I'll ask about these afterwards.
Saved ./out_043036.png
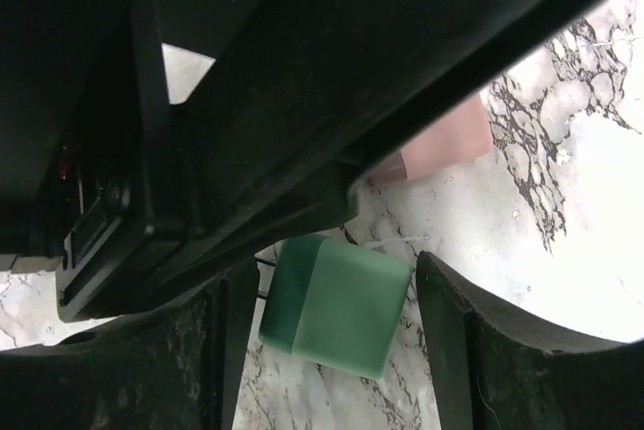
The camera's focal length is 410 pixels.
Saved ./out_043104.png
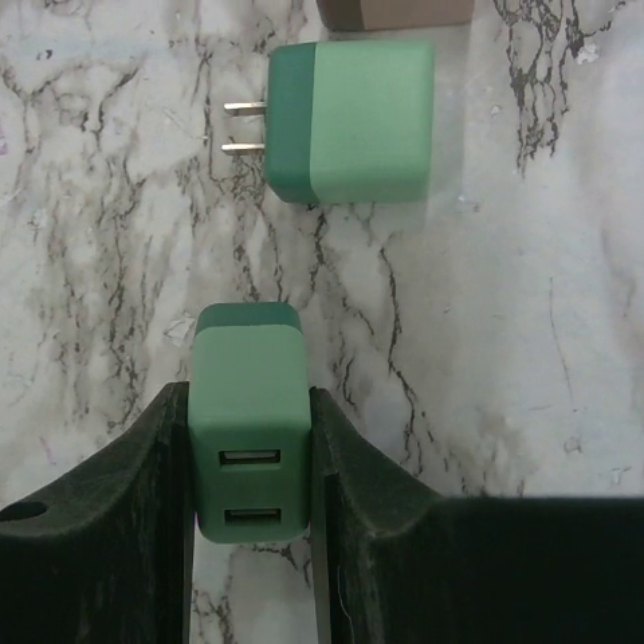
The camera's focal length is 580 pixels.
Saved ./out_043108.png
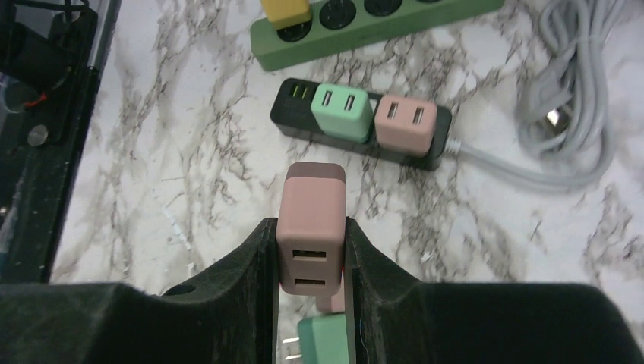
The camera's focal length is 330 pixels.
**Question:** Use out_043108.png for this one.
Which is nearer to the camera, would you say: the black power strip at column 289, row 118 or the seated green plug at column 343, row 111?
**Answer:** the seated green plug

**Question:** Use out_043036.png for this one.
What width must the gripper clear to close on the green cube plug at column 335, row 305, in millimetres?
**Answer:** about 45 mm

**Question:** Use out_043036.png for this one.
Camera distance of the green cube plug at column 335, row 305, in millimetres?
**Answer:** about 132 mm

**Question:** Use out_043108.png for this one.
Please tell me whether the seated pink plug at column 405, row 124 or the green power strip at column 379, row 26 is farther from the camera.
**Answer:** the green power strip

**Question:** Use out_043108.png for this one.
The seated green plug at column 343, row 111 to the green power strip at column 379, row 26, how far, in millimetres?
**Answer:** about 129 mm

